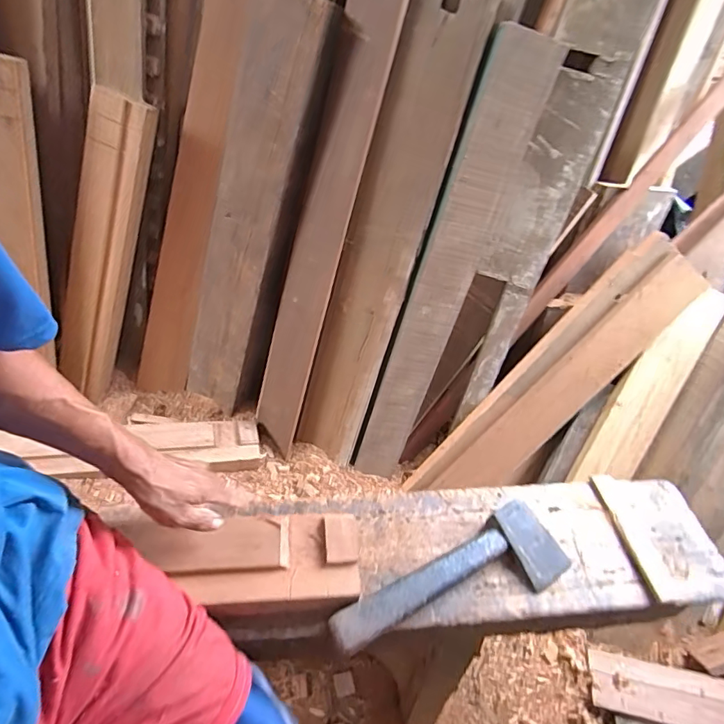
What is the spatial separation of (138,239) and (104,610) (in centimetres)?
76.1

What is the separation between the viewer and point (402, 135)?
834 mm

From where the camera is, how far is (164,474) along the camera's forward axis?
1.678ft

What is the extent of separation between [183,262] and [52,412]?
24.07 inches

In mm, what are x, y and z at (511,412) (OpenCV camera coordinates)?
(351, 120, 1136)

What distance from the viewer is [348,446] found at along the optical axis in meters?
1.128

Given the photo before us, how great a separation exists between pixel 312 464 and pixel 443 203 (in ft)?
2.105

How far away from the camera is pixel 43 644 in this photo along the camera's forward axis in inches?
15.96

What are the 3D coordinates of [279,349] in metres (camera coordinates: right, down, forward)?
(-0.180, -0.027, 1.059)

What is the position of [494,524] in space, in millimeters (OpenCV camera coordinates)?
(186, 228, 678)

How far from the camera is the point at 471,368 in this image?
1.113 meters

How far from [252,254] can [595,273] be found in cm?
74.6

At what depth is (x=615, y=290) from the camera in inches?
40.98

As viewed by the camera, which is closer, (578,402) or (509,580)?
(509,580)

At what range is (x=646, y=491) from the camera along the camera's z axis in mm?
766

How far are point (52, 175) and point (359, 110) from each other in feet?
1.885

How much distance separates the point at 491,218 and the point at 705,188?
0.952 metres

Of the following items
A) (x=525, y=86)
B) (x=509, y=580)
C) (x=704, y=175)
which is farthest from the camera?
(x=704, y=175)

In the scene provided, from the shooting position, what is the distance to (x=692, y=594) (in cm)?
65.3

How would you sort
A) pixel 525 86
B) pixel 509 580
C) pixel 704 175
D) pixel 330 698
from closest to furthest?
pixel 509 580, pixel 525 86, pixel 330 698, pixel 704 175

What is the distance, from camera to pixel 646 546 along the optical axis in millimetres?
700

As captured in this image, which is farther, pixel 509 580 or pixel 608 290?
pixel 608 290
